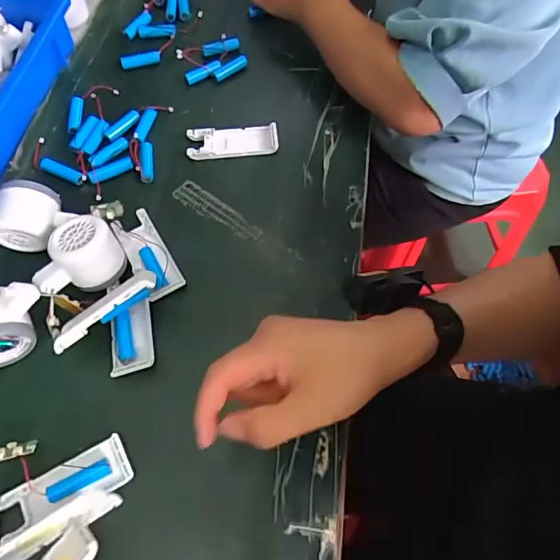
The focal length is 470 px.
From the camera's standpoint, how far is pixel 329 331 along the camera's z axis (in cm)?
31.6

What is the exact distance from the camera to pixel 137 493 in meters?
0.38

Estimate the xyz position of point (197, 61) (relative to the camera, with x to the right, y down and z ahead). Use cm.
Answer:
(-10.8, -28.8, 60.4)

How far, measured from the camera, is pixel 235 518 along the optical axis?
37.7cm

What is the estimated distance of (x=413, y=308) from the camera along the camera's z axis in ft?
1.18

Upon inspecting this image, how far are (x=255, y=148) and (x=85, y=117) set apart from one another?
210 mm

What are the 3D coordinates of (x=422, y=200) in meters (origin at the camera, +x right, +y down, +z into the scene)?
(0.224, -0.125, 0.734)

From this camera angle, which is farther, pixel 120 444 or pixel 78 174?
pixel 78 174

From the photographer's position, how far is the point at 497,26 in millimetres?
427

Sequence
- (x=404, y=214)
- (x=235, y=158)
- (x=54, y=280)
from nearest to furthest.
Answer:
(x=54, y=280)
(x=235, y=158)
(x=404, y=214)

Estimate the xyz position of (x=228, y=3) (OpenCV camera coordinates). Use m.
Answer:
(-0.075, -0.407, 0.674)

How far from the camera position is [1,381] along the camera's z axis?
0.43m

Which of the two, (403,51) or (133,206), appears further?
(133,206)

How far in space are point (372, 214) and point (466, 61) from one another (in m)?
0.32

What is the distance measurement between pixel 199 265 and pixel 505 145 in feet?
1.56

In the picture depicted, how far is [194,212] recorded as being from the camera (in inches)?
19.97

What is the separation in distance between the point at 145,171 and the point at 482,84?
36.8cm

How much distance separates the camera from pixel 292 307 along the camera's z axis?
458mm

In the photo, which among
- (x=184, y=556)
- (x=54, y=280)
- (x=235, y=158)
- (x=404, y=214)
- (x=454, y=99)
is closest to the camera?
(x=184, y=556)

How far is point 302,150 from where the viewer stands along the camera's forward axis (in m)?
0.54

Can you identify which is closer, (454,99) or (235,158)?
(454,99)

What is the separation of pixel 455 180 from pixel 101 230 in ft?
1.73

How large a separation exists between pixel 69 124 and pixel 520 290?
52.1 centimetres
